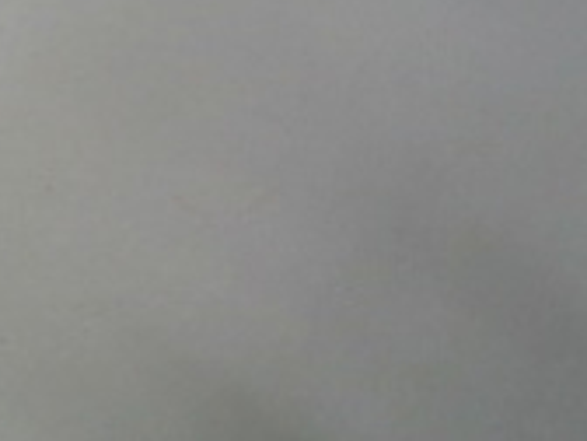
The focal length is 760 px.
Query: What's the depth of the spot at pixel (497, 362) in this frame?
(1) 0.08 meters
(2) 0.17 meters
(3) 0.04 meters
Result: (2) 0.17 meters
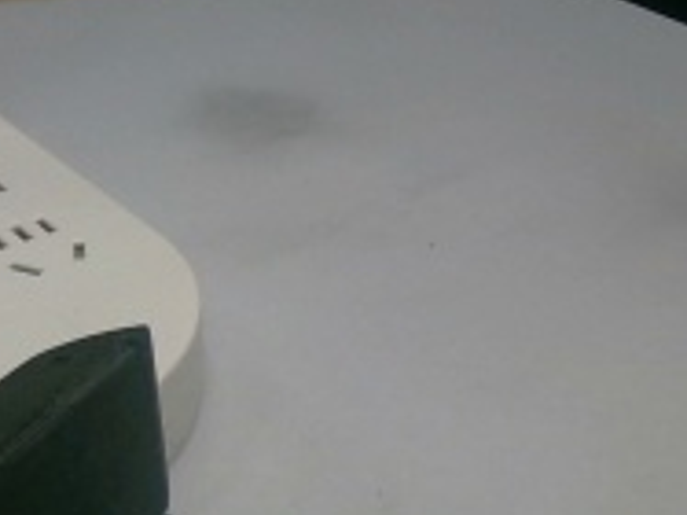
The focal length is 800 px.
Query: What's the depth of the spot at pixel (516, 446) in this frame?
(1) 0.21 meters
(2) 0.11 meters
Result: (1) 0.21 meters
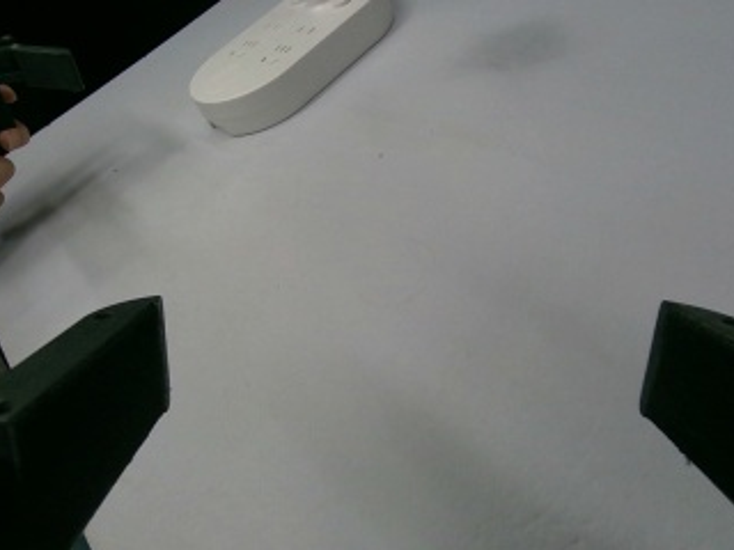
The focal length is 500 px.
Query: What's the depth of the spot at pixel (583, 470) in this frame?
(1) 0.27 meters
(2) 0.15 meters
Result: (2) 0.15 meters
